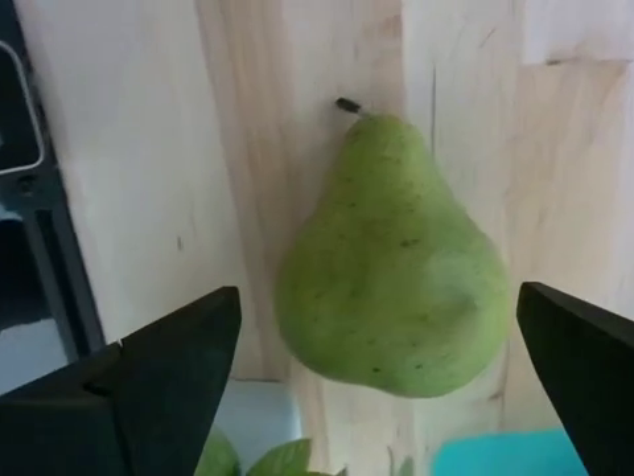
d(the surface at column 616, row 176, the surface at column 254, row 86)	15 cm.
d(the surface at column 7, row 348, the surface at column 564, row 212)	26 cm.
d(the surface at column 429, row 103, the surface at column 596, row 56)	7 cm.
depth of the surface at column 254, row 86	17 cm.
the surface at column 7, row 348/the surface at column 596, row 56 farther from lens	The surface at column 7, row 348.
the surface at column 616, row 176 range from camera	17 cm.
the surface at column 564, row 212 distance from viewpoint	18 cm.
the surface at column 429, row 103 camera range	17 cm.
